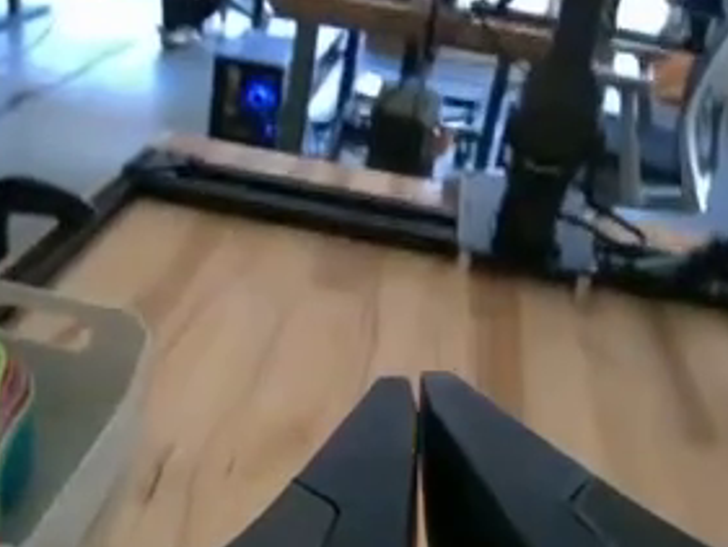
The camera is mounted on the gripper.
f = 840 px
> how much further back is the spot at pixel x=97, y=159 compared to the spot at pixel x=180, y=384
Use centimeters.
about 242.6 centimeters
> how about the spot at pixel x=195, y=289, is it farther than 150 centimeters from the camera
no
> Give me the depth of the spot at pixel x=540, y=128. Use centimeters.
about 72.5 centimeters
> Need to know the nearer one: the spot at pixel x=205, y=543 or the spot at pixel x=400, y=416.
the spot at pixel x=400, y=416
